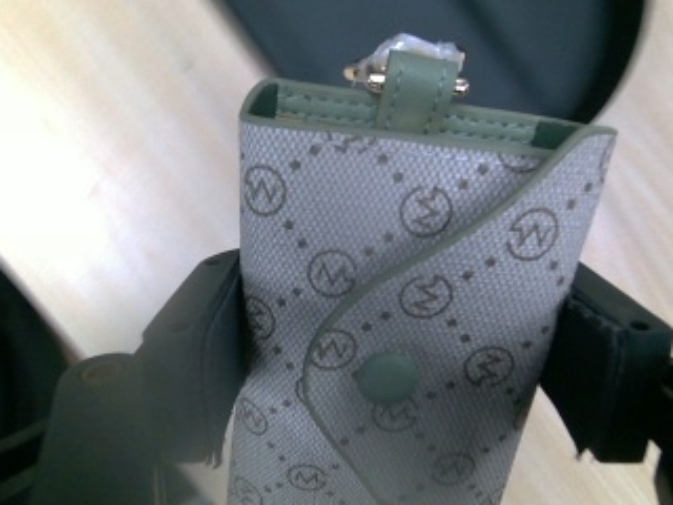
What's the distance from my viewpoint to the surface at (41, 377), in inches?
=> 12.7 in.
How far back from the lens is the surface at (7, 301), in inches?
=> 12.4 in.
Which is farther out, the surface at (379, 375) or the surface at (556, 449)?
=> The surface at (556, 449).
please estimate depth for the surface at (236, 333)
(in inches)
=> 3.1 in.
